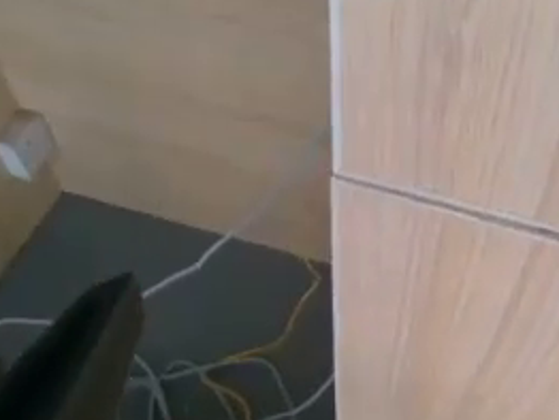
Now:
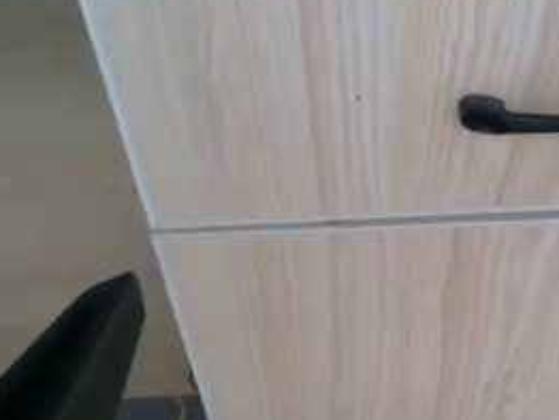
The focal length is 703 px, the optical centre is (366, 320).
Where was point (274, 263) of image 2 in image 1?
[457, 246]
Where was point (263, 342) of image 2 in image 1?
[415, 310]
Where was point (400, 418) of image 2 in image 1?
out of view
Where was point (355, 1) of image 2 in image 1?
out of view
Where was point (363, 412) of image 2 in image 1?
[496, 401]
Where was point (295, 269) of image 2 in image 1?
[479, 259]
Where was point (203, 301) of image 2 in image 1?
[365, 255]
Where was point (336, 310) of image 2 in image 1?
[508, 309]
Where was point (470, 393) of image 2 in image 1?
out of view
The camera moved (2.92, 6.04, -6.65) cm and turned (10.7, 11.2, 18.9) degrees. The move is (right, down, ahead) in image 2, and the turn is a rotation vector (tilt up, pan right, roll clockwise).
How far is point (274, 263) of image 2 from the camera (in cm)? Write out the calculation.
Same point in image 1: (457, 246)
Lens distortion: small
With the camera's turn undone = (457, 246) rotated by (-10.7, -11.2, -18.9) degrees = (314, 373)
Parallax in y = 373 - 263 = 110 px
Pixels from centre = 373 - 320 = 53 px
Depth = (focal length · move down - pixels from centre · move ahead) / parallax = (703 · 6.04 - 53 · (-6.65)) / 110 = (4246.12 - (-352.45)) / 110 = 4598.57 / 110 = 41.8 cm
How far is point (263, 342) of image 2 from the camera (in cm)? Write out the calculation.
Same point in image 1: (415, 310)
Lens distortion: small
With the camera's turn undone = (415, 310) rotated by (-10.7, -11.2, -18.9) degrees = (295, 448)
Parallax in y = 448 - 342 = 106 px
Pixels from centre = 448 - 320 = 128 px
Depth = (focal length · move down - pixels from centre · move ahead) / parallax = (703 · 6.04 - 128 · (-6.65)) / 106 = (4246.12 - (-851.2)) / 106 = 5097.32 / 106 = 48.1 cm
